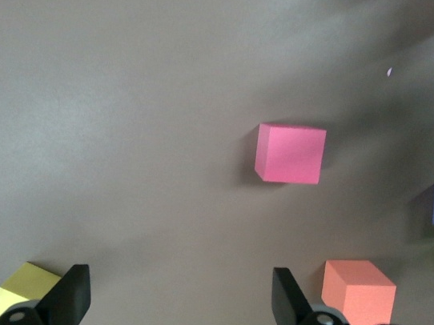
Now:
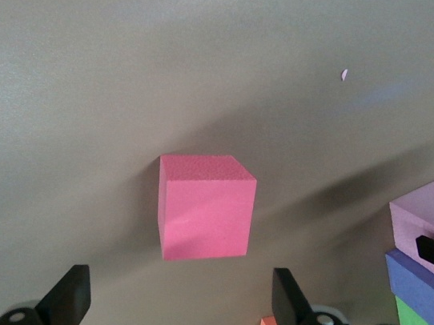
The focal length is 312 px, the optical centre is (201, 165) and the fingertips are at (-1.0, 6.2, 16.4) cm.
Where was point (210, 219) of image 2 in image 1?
[295, 153]
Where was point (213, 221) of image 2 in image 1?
[297, 155]
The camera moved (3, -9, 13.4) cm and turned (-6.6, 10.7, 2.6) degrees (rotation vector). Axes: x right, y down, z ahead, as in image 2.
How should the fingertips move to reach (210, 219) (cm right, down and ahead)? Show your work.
Same point in image 1: (295, 153)
Lens distortion: small
Without the rotation = (295, 153) rotated by (6.6, -10.7, -2.6) degrees = (233, 115)
Disparity in y = 115 - 219 = -104 px
Pixels from centre = 115 - 165 = -50 px
Depth = (focal length · move down - pixels from centre · move ahead) / disparity = (312 · (-9) - (-50) · 13.4) / (-104) = (-2808 - (-670)) / (-104) = -2138 / (-104) = 20.6 cm
Right of the camera = (x - centre x) · depth / focal length = (210 - 201) · 20.6 / 312 = 0.6 cm
Down from the camera = (y - centre y) · depth / focal length = (219 - 165) · 20.6 / 312 = 3.6 cm
Offset = (right, down, depth) - fingertips = (0.6, 3.6, 20.6) - (-1.0, 6.2, 16.4) = (1.6, -2.6, 4.2) cm
Between the fingers? no
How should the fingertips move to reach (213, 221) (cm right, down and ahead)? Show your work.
Same point in image 1: (297, 155)
Lens distortion: small
Without the rotation = (297, 155) rotated by (6.6, -10.7, -2.6) degrees = (235, 117)
Disparity in y = 117 - 221 = -104 px
Pixels from centre = 117 - 165 = -48 px
Depth = (focal length · move down - pixels from centre · move ahead) / disparity = (312 · (-9) - (-48) · 13.4) / (-104) = (-2808 - (-643.2)) / (-104) = -2164.8 / (-104) = 20.8 cm
Right of the camera = (x - centre x) · depth / focal length = (213 - 201) · 20.8 / 312 = 0.8 cm
Down from the camera = (y - centre y) · depth / focal length = (221 - 165) · 20.8 / 312 = 3.7 cm
Offset = (right, down, depth) - fingertips = (0.8, 3.7, 20.8) - (-1.0, 6.2, 16.4) = (1.8, -2.5, 4.4) cm
Between the fingers? no
